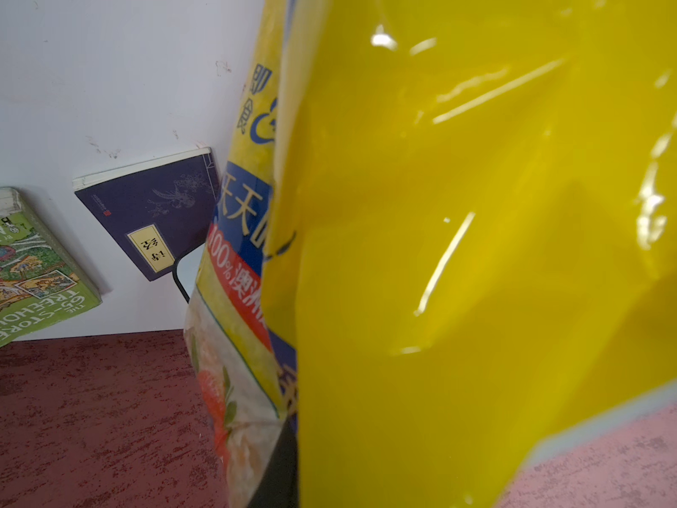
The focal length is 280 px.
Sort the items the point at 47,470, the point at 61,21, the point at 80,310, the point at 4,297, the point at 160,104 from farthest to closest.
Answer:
the point at 47,470 → the point at 80,310 → the point at 4,297 → the point at 160,104 → the point at 61,21

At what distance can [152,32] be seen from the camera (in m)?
0.206

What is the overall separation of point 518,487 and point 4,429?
0.718 metres

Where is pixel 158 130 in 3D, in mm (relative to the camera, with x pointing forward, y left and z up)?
(264, 174, 111)

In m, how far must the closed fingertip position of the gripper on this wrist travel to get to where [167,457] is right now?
0.616

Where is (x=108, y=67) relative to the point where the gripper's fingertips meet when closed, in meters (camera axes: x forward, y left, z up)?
(0.112, 0.174, 0.183)

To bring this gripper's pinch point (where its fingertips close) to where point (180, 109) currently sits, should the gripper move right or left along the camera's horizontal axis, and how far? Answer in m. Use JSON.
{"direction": "left", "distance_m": 0.146}

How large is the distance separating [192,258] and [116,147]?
0.447 ft

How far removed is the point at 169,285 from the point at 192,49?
35.9 cm

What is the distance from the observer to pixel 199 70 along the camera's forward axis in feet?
0.797

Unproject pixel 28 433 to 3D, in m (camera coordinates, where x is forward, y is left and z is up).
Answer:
(0.397, 0.455, -0.245)

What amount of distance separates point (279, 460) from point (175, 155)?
1.011 feet

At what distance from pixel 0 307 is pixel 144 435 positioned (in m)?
0.341

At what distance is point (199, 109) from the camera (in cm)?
26.8

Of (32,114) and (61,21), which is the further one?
(32,114)

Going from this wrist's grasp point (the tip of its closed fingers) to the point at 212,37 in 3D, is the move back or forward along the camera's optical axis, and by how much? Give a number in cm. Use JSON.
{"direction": "forward", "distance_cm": 13.3}

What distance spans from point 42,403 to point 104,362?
0.104 meters

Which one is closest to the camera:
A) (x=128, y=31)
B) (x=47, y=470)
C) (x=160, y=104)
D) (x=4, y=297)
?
(x=128, y=31)

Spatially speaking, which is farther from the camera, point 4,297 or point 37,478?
point 37,478

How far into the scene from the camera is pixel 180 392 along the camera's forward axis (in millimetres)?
613

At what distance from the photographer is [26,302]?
1.002 ft

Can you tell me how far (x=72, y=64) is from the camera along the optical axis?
0.196 metres

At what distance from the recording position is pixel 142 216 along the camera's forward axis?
318mm

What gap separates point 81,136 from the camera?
234 millimetres

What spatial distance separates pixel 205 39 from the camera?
228 mm

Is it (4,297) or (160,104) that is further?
(4,297)

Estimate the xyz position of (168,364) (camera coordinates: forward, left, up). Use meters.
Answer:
(0.626, 0.384, -0.231)
